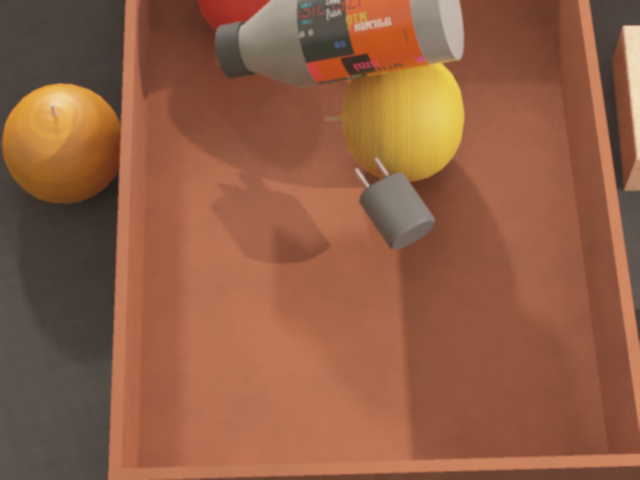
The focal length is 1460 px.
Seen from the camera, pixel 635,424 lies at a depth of 71.2 cm.
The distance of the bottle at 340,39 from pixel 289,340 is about 16.6 cm.
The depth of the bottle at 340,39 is 76.8 cm.
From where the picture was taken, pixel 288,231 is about 83.5 cm away.
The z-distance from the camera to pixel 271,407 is 78.5 cm.
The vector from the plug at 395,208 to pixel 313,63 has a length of 8.9 cm.
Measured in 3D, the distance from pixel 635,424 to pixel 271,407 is 19.4 cm.
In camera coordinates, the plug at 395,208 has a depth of 78.1 cm.
